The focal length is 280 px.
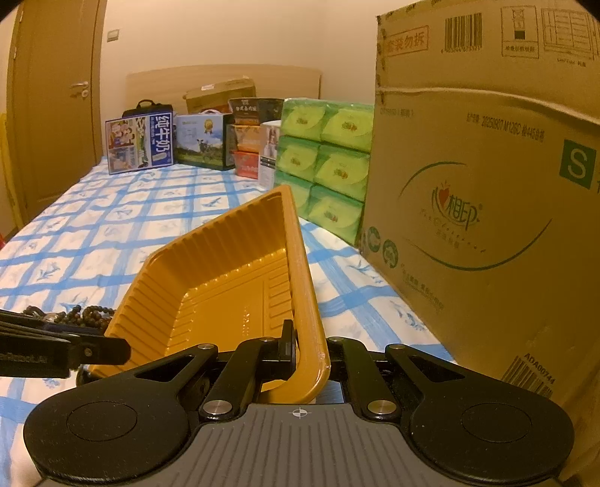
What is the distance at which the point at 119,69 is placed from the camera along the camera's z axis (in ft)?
4.12

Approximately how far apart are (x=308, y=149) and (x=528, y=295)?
0.47 m

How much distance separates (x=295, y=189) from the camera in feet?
1.91

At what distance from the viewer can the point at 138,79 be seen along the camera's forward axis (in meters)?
1.32

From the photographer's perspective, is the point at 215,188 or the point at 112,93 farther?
the point at 112,93

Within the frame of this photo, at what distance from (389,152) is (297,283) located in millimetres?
288

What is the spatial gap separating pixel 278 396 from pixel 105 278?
399 mm

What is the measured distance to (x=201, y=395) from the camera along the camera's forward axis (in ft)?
0.24

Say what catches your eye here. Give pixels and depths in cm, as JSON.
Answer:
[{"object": "ribbed orange plastic tray", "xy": [225, 284], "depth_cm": 29.6}]

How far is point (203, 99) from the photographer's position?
138.6cm

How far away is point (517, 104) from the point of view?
0.15 m

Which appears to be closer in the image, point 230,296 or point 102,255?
point 230,296

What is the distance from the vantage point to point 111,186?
760 mm

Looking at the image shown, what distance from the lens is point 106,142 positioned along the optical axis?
2.724ft

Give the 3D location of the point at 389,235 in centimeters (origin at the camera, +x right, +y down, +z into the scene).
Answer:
(12.7, -3.2, 38.5)

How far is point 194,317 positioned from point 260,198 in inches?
5.56

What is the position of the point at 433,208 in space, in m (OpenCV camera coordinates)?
(0.148, -0.055, 0.284)
